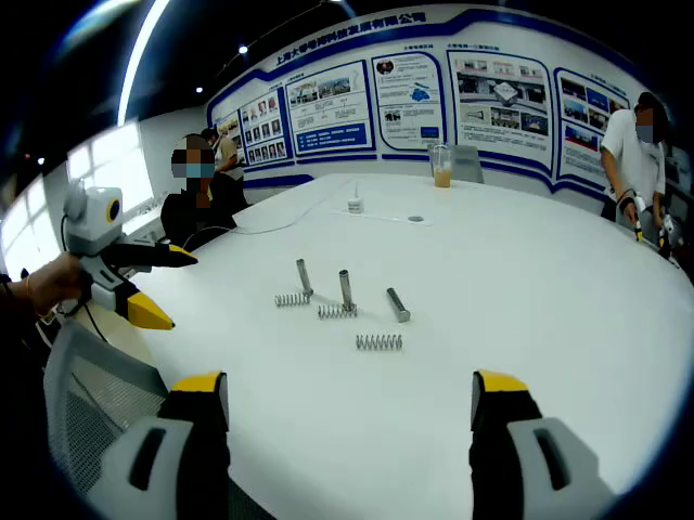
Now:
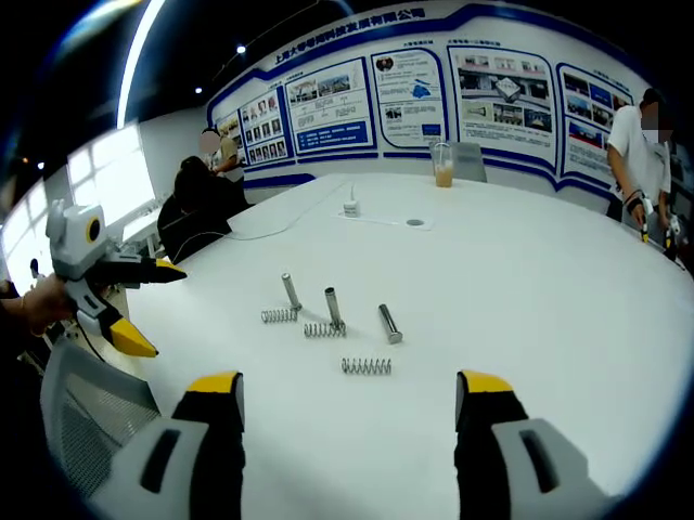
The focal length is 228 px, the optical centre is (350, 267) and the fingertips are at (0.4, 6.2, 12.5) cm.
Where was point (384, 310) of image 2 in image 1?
[391, 293]
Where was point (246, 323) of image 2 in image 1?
[260, 307]
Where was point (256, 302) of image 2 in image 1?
[268, 289]
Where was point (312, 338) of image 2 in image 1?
[325, 319]
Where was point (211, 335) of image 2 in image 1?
[224, 319]
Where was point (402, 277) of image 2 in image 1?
[407, 266]
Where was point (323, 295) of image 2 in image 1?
[338, 277]
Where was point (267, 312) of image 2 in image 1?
[280, 296]
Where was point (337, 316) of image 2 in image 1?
[349, 298]
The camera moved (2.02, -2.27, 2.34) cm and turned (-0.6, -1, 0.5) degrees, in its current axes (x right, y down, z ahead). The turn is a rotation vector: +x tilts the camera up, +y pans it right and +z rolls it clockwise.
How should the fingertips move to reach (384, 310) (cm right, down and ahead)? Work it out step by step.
Match in image 1: (391, 293)
Lens distortion: small
With the camera's turn undone = (391, 293) rotated by (0.6, 1, -0.5) degrees = (395, 290)
Parallax in y = 290 - 310 = -20 px
Pixels from centre = 290 - 267 = 23 px
Depth = (focal length * move down - pixels from centre * move ahead) / parallax = (228 * (-2.27) - 23 * 2.34) / (-20) = (-517.56 - 53.82) / (-20) = -571.38 / (-20) = 28.6 cm
Right of the camera = (x - centre x) * depth / focal length = (384 - 350) * 28.6 / 228 = 4.3 cm
Down from the camera = (y - centre y) * depth / focal length = (310 - 267) * 28.6 / 228 = 5.4 cm
Offset = (right, down, depth) - fingertips = (4.3, 5.4, 28.6) - (0.4, 6.2, 12.5) = (3.9, -0.8, 16.1) cm
Between the fingers? no
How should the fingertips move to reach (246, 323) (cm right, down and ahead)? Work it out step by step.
Match in image 1: (260, 307)
Lens distortion: too large to triangulate
Estimated depth: about 30.2 cm
Right of the camera: about -15.2 cm
Down from the camera: about 8.1 cm
Offset = (right, down, depth) - fingertips = (-15.2, 8.1, 30.2) - (0.4, 6.2, 12.5) = (-15.6, 1.9, 17.7) cm
Between the fingers? no
